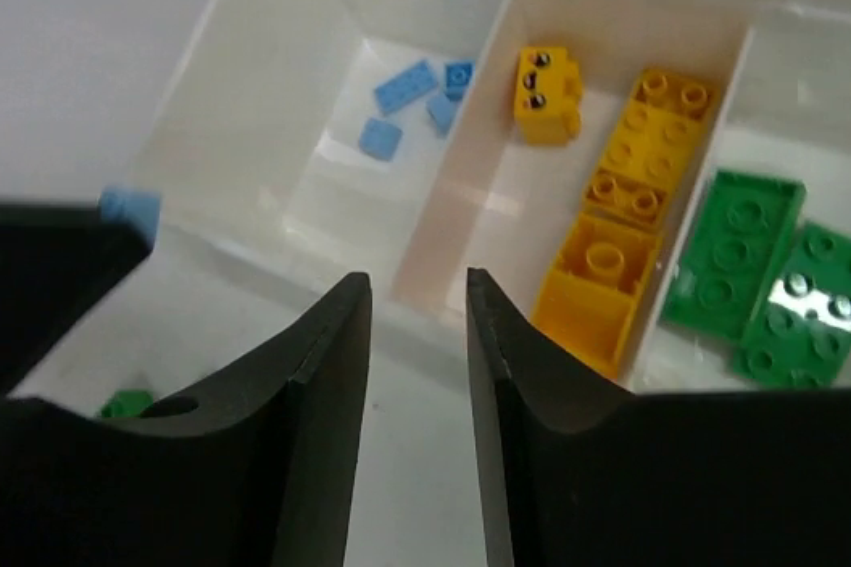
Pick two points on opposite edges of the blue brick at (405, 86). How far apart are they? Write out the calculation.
True span ≈ 3.1 cm
Edge pixels: (378, 104), (432, 71)
Span in the image = √((432 − 378)² + (104 − 71)²) = 63 px
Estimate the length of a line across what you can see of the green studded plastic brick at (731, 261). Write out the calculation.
True span ≈ 6.3 cm
Edge pixels: (703, 330), (766, 177)
Span in the image = √((766 − 703)² + (330 − 177)²) = 165 px
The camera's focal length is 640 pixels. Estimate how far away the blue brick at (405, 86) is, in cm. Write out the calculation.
Depth = focal length × true span ÷ span in the image = 640 × 3.1 ÷ 63 = 31.5 cm
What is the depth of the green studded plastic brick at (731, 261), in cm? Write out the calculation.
Depth = focal length × true span ÷ span in the image = 640 × 6.3 ÷ 165 = 24.4 cm
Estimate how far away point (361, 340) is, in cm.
13.7
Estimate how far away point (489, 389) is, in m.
0.09
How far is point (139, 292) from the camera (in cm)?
34.1
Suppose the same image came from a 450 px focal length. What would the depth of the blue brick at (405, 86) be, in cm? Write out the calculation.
Depth = focal length × true span ÷ span in the image = 450 × 3.1 ÷ 63 = 22.1 cm
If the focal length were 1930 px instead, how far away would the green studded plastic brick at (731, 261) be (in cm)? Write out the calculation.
Depth = focal length × true span ÷ span in the image = 1930 × 6.3 ÷ 165 = 73.7 cm
